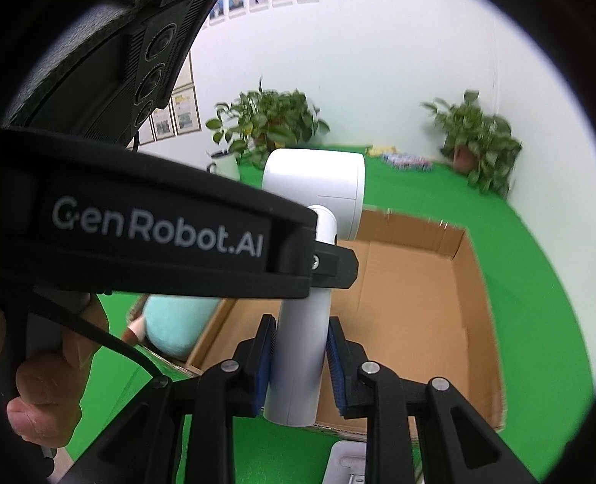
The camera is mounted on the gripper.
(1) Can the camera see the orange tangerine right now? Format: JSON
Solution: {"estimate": false}
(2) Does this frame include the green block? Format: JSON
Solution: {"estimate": false}
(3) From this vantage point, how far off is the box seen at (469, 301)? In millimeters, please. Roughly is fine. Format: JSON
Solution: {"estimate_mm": 271}
